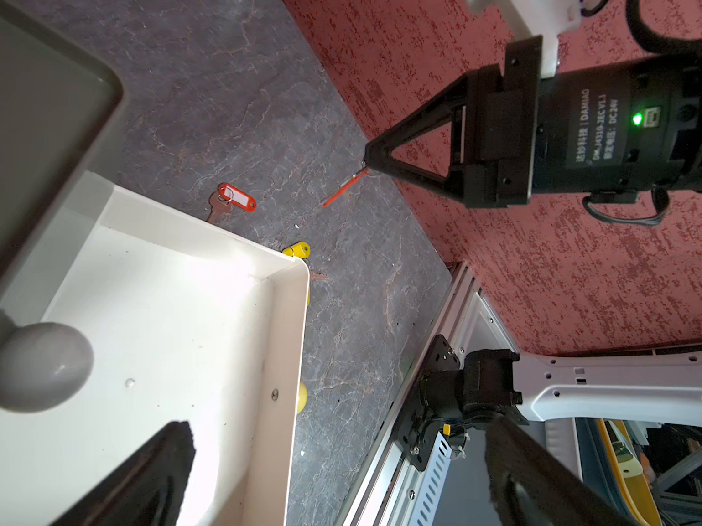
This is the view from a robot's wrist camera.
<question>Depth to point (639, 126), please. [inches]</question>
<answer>5.2 in.</answer>
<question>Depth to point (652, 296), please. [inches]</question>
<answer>22.4 in.</answer>
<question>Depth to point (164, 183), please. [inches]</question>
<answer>12.8 in.</answer>
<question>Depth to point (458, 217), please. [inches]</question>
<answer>26.2 in.</answer>
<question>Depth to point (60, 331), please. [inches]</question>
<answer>4.1 in.</answer>
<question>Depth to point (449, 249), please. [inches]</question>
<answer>28.0 in.</answer>
